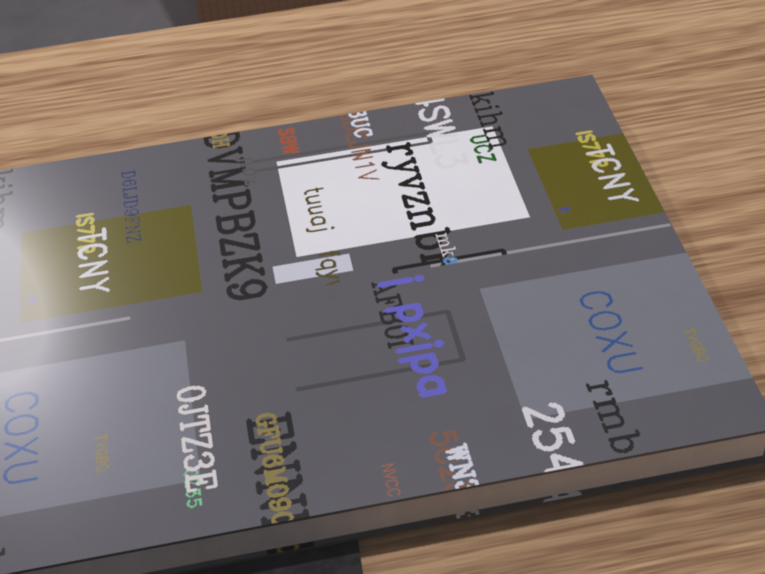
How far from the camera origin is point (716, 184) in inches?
16.77

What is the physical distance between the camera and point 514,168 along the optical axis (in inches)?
16.33

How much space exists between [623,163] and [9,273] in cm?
18.6

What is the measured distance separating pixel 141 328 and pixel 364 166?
9.0cm

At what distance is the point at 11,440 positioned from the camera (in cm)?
34.7

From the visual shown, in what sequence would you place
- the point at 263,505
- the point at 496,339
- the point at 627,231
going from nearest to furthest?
the point at 263,505 < the point at 496,339 < the point at 627,231

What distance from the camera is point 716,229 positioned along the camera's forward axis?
411 mm

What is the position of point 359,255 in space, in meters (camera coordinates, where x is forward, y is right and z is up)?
(0.390, -0.007, 0.009)

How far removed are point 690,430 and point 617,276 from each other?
0.189 feet

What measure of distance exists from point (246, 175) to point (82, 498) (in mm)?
127

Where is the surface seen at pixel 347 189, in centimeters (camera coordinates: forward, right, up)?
(41.3, -1.1, 3.0)

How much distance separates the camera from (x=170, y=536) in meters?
0.322

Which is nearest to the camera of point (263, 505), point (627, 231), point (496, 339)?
point (263, 505)

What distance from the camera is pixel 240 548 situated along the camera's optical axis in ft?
1.083

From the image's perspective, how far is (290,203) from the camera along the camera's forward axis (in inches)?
16.11

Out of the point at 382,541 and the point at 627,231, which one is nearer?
the point at 382,541

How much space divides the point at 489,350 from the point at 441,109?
4.28 inches

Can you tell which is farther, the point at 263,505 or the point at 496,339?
the point at 496,339

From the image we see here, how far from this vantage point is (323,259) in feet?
1.280

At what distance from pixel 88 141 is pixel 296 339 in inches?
5.43

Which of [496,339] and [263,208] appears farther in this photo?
[263,208]

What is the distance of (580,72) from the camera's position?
47.4cm

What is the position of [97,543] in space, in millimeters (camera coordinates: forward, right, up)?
(322, -68, -61)
